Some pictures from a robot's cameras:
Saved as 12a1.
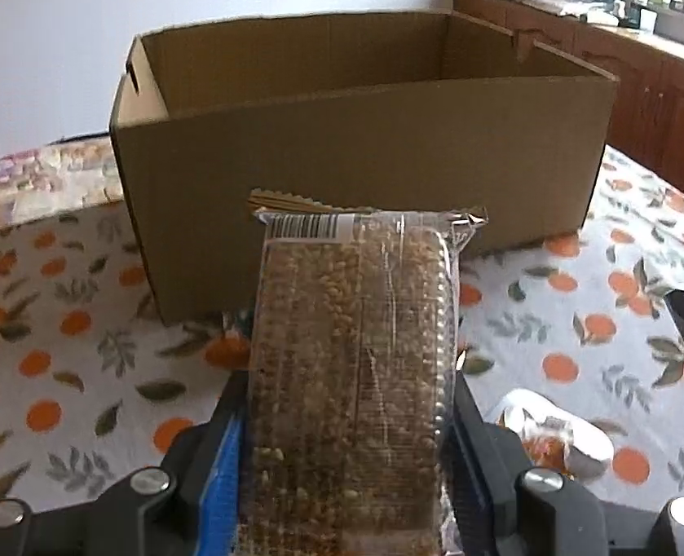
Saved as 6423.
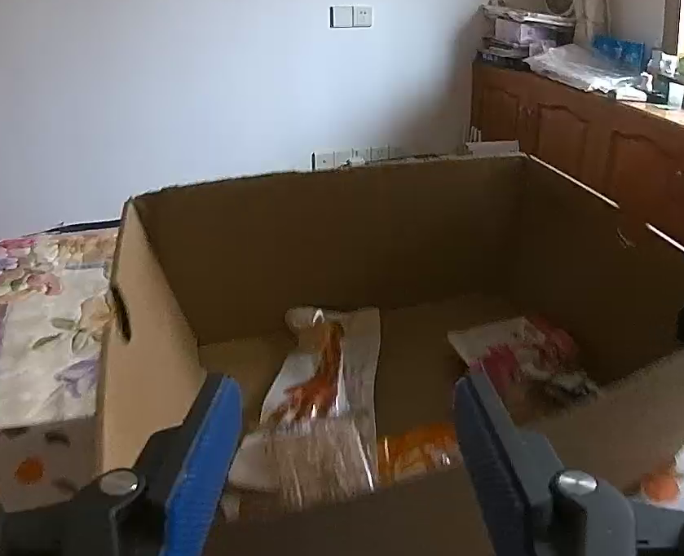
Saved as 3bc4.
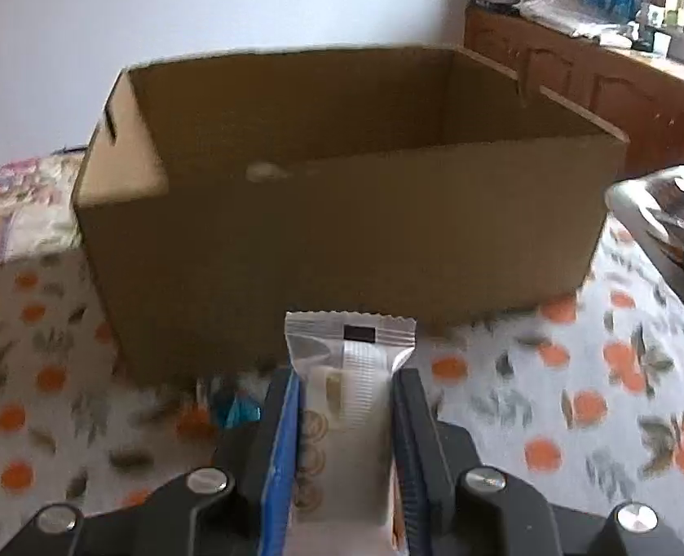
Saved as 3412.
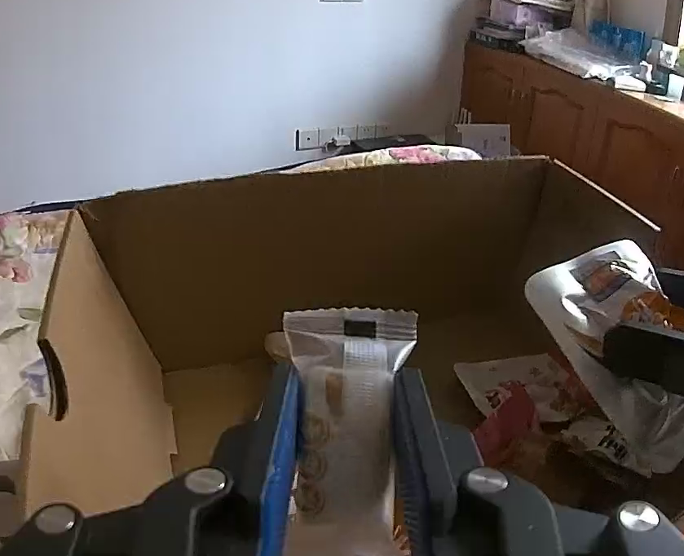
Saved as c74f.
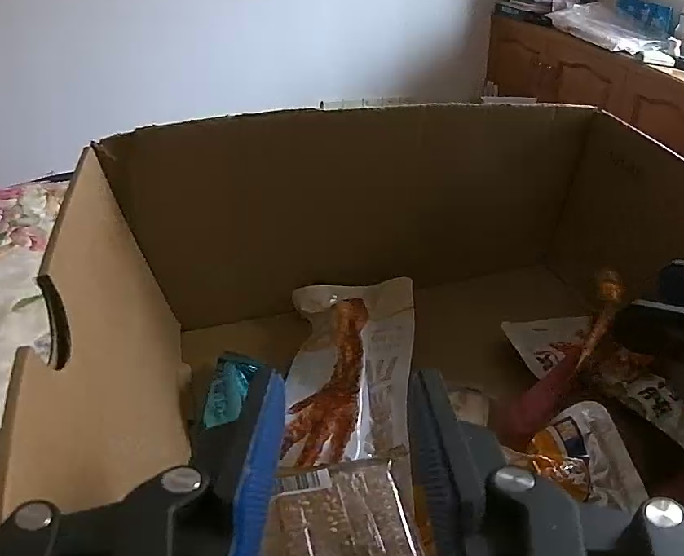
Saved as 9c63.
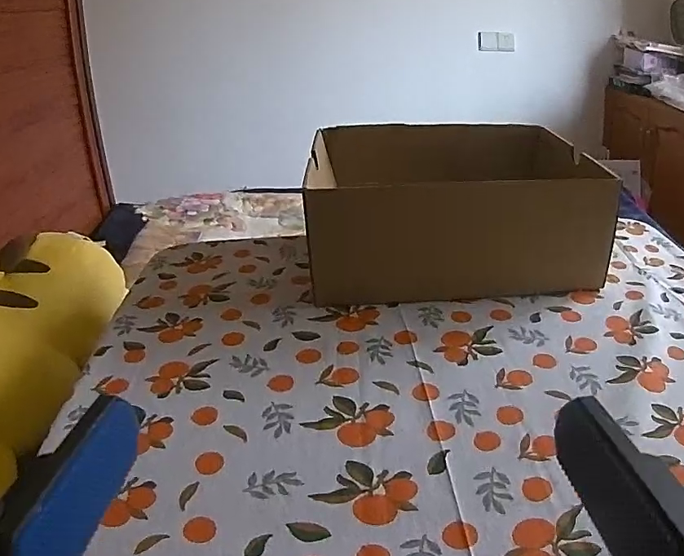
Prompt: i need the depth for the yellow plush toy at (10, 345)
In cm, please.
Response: 53.7 cm or so.

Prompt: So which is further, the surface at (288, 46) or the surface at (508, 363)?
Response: Probably the surface at (288, 46).

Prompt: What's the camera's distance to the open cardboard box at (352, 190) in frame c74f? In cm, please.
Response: Close to 26.1 cm.

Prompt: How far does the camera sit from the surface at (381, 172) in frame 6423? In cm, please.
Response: About 33.7 cm from the camera.

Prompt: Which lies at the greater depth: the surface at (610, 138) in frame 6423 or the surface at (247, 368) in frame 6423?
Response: the surface at (610, 138) in frame 6423

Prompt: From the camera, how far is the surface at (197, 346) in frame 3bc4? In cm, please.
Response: Depth: 25.0 cm.

